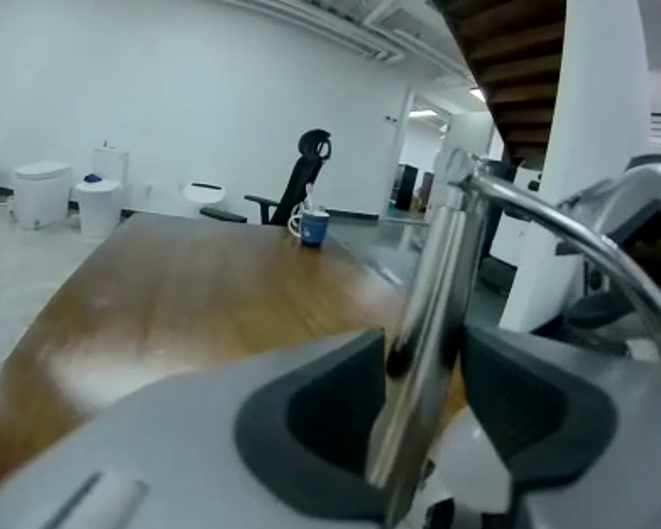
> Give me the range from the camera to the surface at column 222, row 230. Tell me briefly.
The surface at column 222, row 230 appears at a camera distance of 0.714 meters.
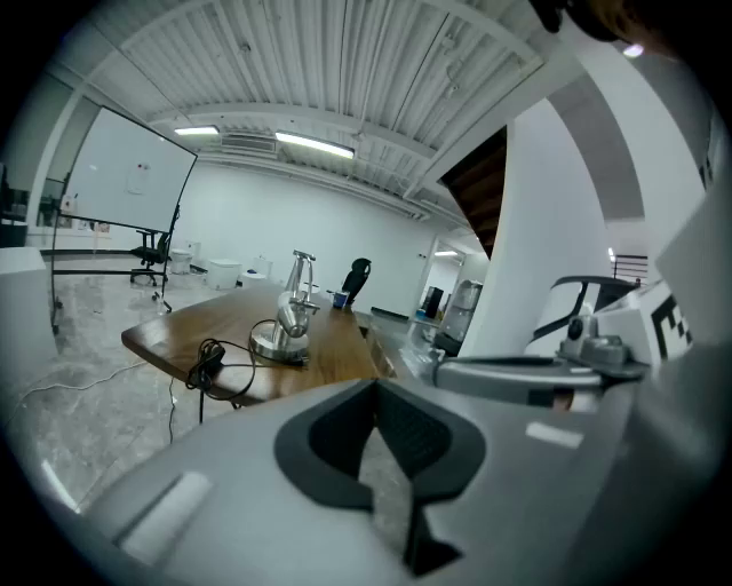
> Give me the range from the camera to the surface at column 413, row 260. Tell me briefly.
The surface at column 413, row 260 appears at a camera distance of 3.363 meters.
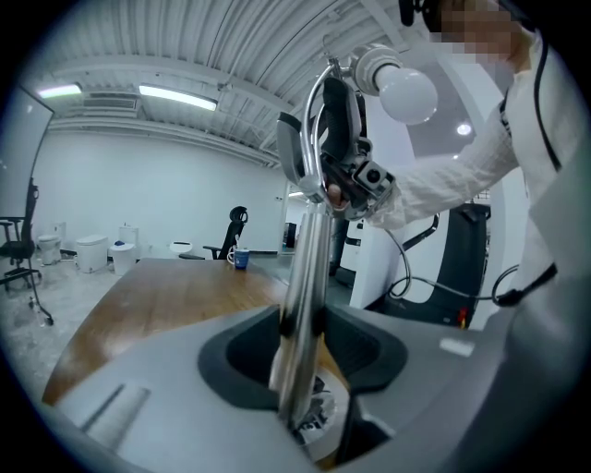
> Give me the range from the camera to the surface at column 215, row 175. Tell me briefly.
The surface at column 215, row 175 appears at a camera distance of 2.349 meters.
